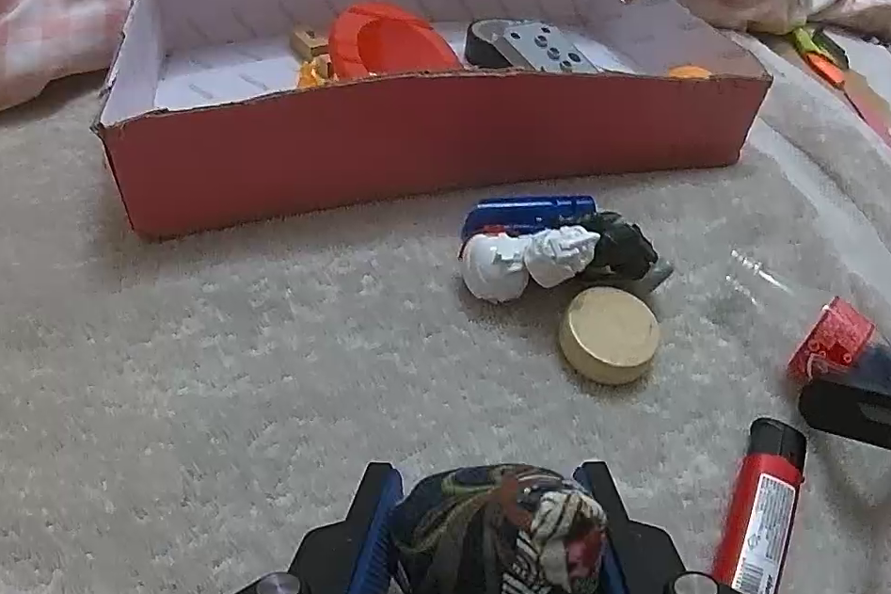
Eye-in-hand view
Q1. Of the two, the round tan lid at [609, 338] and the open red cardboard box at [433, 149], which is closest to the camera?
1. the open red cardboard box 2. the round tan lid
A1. 2

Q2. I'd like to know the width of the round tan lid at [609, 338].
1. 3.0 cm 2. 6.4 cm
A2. 1

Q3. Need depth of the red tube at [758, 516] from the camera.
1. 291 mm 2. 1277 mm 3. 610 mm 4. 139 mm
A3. 4

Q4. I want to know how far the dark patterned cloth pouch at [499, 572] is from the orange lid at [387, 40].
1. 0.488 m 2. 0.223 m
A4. 2

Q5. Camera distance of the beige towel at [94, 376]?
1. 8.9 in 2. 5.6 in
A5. 2

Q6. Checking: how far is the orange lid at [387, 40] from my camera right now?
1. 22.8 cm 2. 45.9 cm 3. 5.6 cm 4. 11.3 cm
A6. 1

